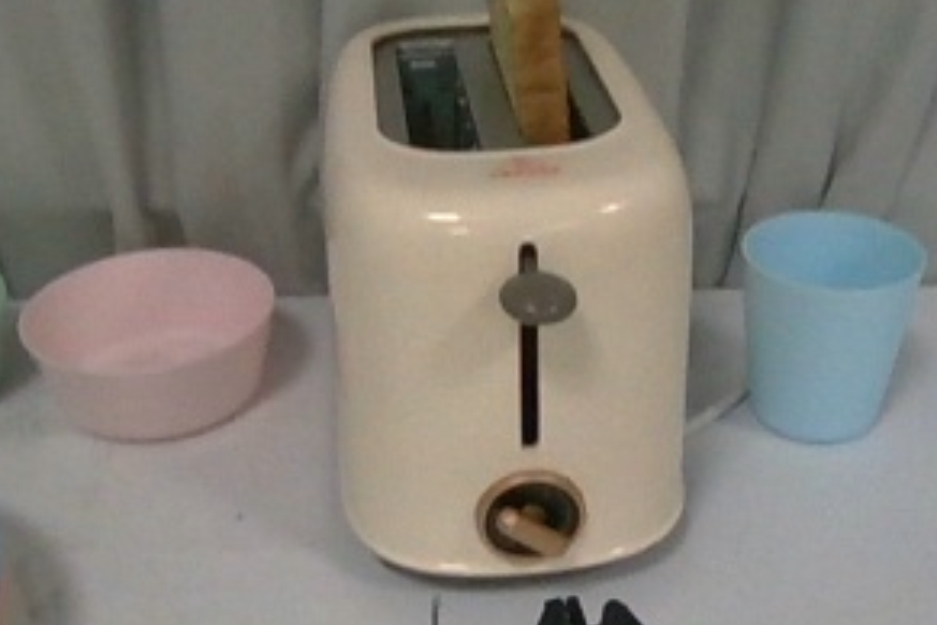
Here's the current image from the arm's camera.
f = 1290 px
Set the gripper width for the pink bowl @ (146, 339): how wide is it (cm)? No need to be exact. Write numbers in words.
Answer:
eleven centimetres
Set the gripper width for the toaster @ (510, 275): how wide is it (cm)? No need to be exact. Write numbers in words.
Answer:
twelve centimetres
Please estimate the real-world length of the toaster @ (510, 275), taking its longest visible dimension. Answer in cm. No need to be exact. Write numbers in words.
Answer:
eighteen centimetres
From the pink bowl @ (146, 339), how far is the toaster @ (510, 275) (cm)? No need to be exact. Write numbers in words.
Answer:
twenty-eight centimetres
